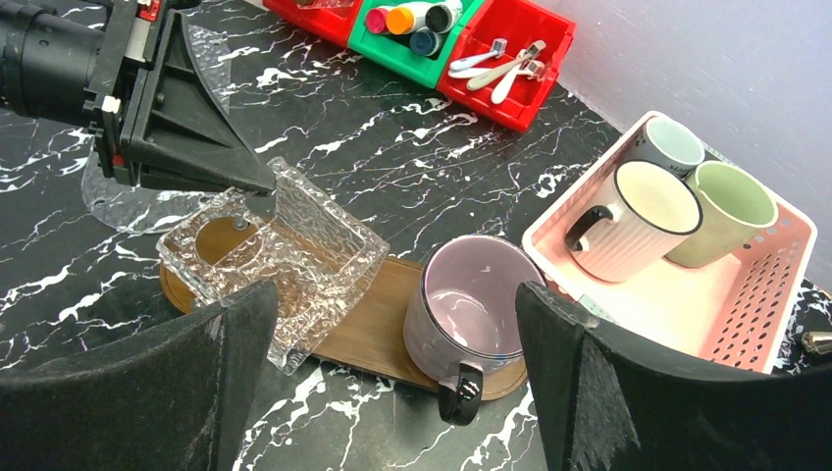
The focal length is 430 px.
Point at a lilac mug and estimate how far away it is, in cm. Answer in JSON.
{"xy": [460, 319], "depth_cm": 34.8}
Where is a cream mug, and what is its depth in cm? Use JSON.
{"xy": [640, 218], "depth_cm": 36.0}
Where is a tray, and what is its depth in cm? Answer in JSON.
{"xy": [362, 345], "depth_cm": 32.8}
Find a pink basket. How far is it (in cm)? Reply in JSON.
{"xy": [711, 309], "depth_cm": 45.2}
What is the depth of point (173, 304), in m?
0.34
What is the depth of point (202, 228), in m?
0.26
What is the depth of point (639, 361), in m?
0.07
